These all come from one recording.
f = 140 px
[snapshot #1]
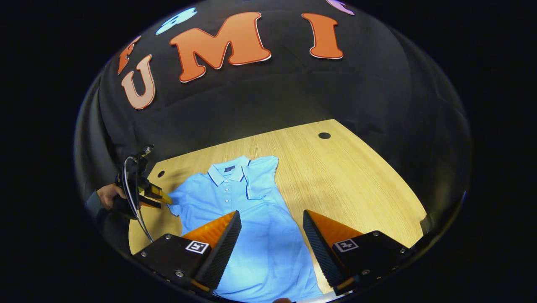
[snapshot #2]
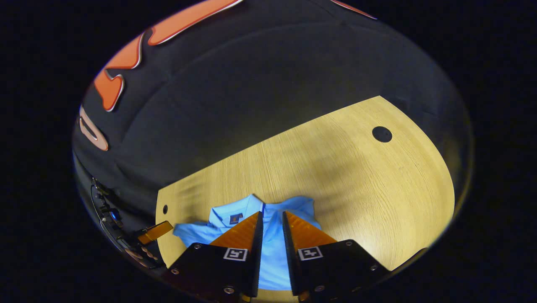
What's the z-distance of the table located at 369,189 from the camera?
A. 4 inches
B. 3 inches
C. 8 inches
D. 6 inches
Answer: C
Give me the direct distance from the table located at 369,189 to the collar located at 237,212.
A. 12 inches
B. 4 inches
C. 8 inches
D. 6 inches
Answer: A
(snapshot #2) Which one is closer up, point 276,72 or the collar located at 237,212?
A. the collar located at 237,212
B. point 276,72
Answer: B
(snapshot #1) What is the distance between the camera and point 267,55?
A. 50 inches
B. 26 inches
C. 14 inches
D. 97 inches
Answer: C
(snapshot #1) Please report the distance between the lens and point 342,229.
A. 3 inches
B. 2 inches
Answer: A
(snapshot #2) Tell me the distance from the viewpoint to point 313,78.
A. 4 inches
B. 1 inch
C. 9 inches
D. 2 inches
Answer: C
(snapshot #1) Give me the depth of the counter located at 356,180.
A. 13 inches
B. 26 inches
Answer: A
